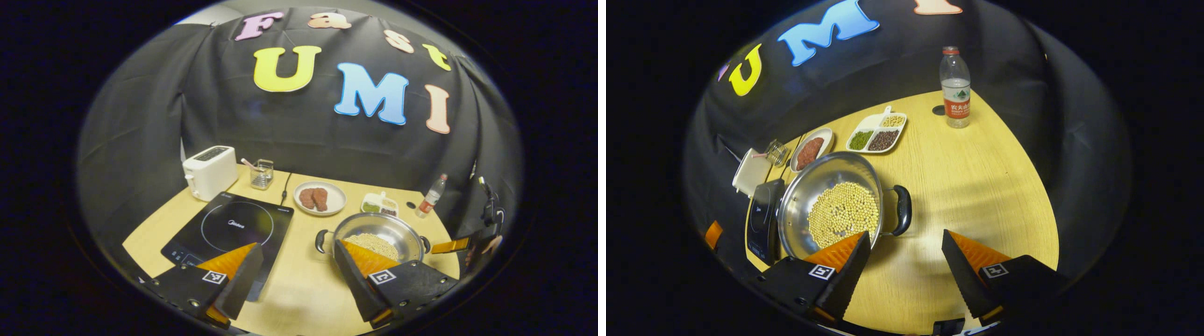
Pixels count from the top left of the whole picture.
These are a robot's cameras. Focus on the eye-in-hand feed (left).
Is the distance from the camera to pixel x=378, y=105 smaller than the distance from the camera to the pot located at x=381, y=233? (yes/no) no
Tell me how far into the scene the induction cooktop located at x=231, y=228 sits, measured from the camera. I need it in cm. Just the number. 36.0
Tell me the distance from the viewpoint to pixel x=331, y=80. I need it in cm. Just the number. 59.6
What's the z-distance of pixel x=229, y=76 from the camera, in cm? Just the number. 64.1
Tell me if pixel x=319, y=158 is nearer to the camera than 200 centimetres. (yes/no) yes
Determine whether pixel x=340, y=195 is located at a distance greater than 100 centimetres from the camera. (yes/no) no
